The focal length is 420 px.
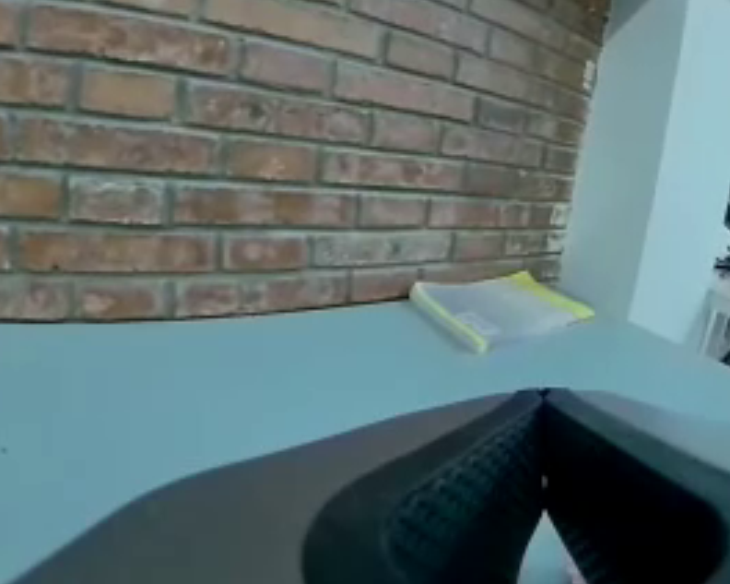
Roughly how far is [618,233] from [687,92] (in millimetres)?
318

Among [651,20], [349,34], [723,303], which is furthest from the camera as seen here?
[723,303]

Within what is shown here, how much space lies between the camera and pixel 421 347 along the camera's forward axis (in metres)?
0.567

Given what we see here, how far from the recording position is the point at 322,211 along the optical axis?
591mm

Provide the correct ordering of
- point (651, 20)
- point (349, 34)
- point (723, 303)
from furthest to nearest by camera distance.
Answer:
point (723, 303), point (651, 20), point (349, 34)

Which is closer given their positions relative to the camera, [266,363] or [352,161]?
[266,363]

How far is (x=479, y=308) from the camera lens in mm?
645

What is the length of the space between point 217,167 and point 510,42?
0.492 meters

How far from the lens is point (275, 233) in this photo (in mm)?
580

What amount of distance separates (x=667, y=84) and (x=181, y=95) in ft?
2.518

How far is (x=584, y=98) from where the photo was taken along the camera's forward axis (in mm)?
698

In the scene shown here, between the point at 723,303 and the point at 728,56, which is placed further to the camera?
the point at 723,303

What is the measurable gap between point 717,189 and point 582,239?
0.385 meters

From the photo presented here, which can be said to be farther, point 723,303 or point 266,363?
point 723,303

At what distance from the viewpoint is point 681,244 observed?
2.347 ft

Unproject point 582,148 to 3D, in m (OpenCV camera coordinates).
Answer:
(0.435, -0.290, 0.743)

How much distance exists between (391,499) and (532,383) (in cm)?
46.0

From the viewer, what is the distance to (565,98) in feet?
2.218

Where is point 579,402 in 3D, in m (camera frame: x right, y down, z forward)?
(0.050, 0.030, 0.096)

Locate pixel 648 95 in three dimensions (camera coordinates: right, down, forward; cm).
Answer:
(50.6, -35.4, 58.6)

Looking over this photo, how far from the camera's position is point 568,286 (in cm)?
83.0

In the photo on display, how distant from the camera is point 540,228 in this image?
2.556 ft

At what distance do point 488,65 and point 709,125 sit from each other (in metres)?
0.521
